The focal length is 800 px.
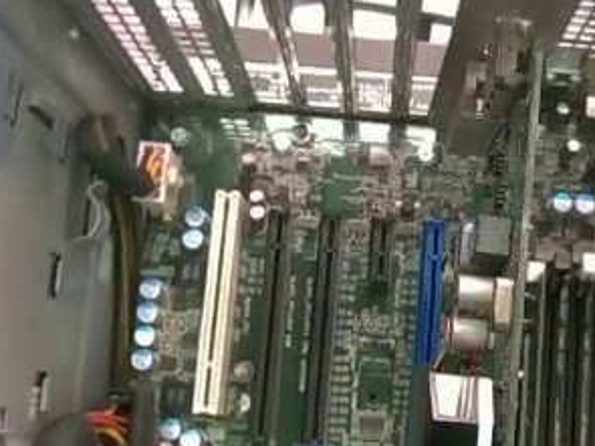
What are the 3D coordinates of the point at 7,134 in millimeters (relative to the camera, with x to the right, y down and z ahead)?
(-79, -24, 234)

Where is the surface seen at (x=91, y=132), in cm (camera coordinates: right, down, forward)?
(-6.6, -2.9, 27.2)

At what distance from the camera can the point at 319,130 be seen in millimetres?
333

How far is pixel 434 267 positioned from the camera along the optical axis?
12.11 inches

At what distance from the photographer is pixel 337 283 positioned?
31.6cm

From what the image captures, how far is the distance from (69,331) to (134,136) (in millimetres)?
87

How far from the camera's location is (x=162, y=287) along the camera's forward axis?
320mm

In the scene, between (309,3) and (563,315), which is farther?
(563,315)

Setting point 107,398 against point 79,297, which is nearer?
point 79,297

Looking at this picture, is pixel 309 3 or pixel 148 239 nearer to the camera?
pixel 309 3

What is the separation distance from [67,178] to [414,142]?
135 mm

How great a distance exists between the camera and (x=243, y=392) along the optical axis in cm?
31.0

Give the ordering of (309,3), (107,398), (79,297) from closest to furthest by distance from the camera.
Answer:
(309,3) < (79,297) < (107,398)

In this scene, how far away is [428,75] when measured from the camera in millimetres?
285

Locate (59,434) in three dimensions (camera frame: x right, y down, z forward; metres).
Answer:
(-0.073, 0.066, 0.254)

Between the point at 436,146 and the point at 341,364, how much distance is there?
97 millimetres

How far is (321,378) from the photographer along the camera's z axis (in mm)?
301

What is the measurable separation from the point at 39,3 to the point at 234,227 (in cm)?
10.6

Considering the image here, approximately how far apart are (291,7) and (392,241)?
0.104 meters

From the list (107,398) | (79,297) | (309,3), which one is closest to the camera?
(309,3)

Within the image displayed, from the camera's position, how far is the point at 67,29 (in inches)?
10.51

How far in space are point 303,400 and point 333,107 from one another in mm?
117

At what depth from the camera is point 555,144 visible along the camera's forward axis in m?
0.321
